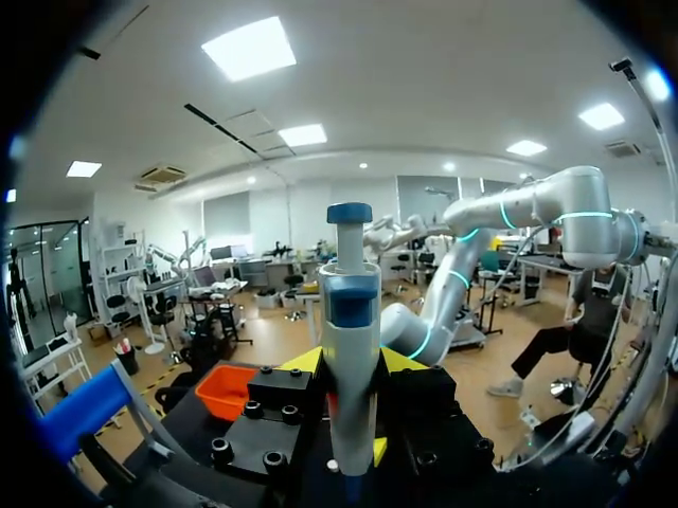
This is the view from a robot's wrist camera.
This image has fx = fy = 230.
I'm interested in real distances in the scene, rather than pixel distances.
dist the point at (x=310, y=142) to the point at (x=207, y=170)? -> 213 centimetres.
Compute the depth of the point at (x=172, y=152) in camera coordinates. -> 214 centimetres.
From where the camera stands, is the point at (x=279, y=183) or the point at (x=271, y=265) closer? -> The point at (x=271, y=265).
